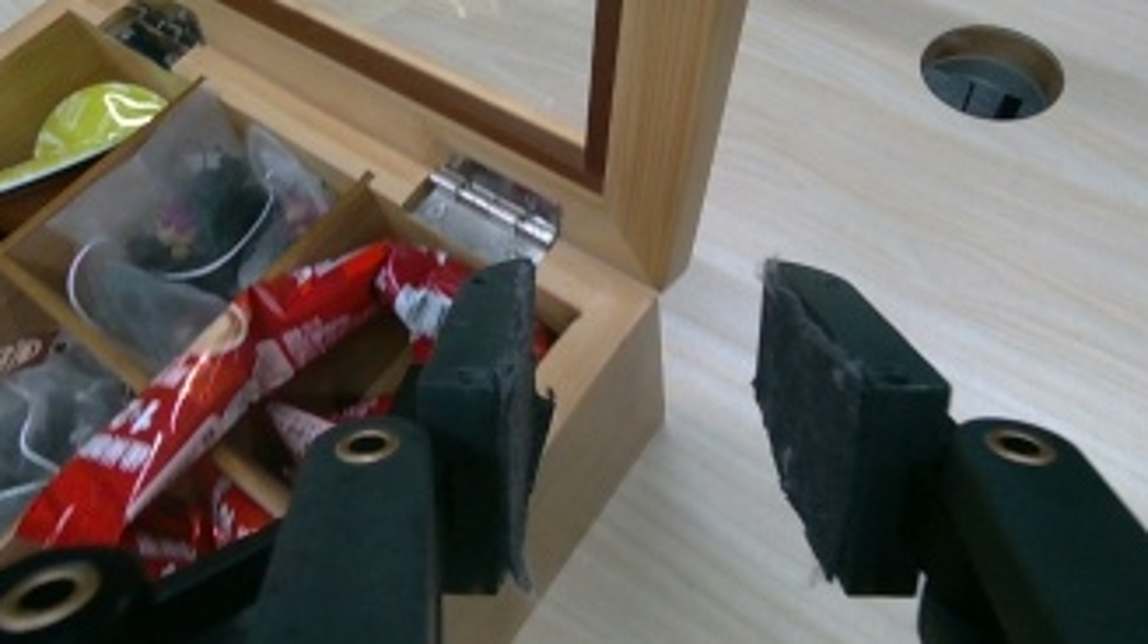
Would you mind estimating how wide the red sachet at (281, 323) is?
0.017 metres
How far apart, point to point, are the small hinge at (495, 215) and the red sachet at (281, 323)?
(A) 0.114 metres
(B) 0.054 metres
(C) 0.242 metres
(B)
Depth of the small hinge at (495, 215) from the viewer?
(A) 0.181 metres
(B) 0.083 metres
(A)
